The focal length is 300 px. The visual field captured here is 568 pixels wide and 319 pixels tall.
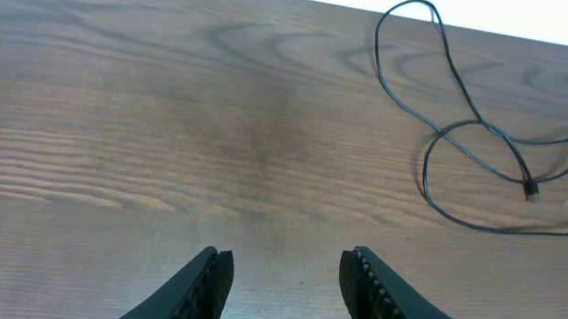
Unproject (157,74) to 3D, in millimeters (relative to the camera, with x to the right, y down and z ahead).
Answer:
(-167, -112, 391)

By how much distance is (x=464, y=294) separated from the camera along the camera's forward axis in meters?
0.365

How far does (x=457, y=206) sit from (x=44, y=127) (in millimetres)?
534

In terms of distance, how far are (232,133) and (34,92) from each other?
24.3 centimetres

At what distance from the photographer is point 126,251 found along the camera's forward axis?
32.2 cm

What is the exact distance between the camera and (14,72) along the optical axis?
14.27 inches

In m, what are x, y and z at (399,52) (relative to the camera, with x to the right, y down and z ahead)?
(0.186, -0.173, 0.471)

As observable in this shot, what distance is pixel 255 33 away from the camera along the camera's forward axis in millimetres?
437

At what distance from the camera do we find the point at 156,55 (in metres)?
0.400

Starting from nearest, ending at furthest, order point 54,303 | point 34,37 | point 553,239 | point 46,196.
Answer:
point 54,303
point 46,196
point 34,37
point 553,239

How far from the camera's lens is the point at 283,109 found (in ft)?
1.329

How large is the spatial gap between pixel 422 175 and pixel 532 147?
207mm

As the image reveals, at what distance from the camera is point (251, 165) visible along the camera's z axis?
37.3 centimetres

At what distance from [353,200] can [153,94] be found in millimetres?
293

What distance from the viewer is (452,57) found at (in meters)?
0.486

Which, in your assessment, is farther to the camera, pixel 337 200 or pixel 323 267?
pixel 337 200

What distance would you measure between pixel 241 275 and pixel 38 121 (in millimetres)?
300

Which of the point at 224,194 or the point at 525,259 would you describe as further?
the point at 525,259

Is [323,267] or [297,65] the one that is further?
[297,65]

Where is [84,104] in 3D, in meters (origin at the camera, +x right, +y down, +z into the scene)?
(-0.246, -0.067, 0.364)

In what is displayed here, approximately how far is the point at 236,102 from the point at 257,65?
6.6 centimetres

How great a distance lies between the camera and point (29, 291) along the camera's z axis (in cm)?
29.7

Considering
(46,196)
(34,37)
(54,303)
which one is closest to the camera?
(54,303)
